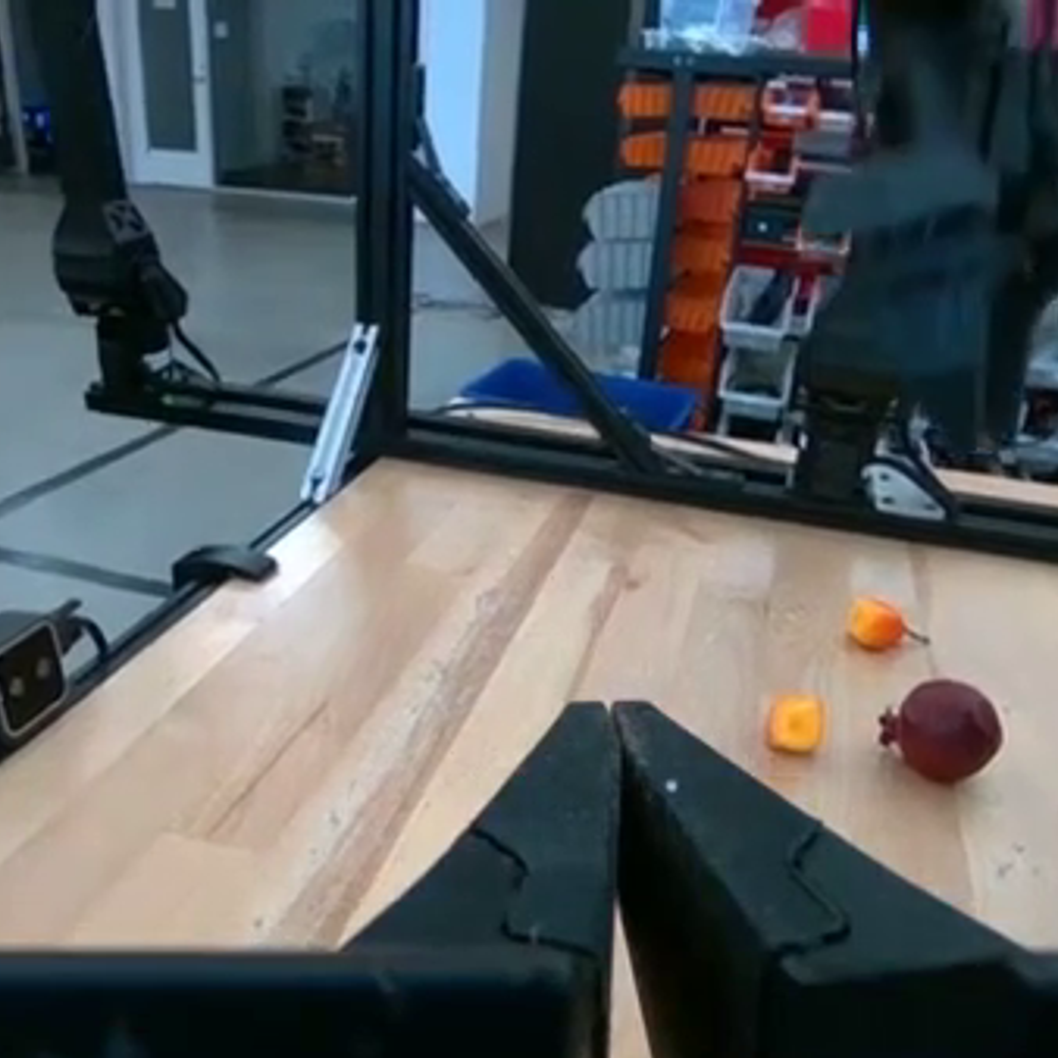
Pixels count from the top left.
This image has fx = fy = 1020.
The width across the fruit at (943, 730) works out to 0.046 m.
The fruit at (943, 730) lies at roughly 0.475 m from the camera.
